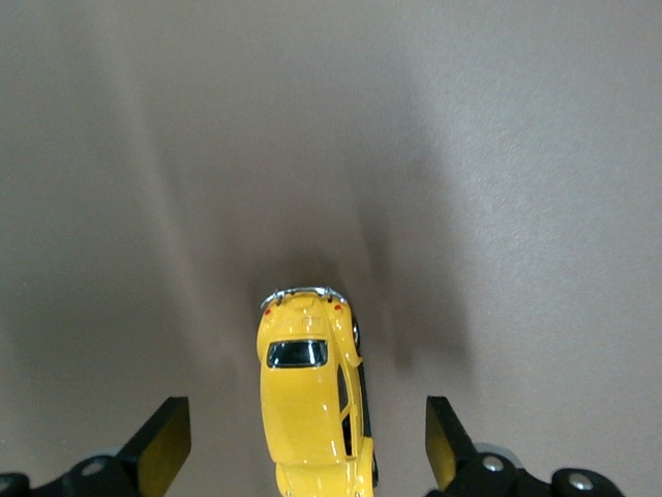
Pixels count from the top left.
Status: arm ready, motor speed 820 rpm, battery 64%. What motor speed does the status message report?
The reported motor speed is 820 rpm.
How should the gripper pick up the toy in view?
Close the fingers gently on both sides of its body and lift it straight up.
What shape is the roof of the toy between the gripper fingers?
Rounded and domed
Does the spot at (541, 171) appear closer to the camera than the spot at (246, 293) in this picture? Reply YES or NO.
YES
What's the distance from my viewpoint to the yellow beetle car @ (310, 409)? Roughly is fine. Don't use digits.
seventeen centimetres
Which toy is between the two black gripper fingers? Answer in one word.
Car
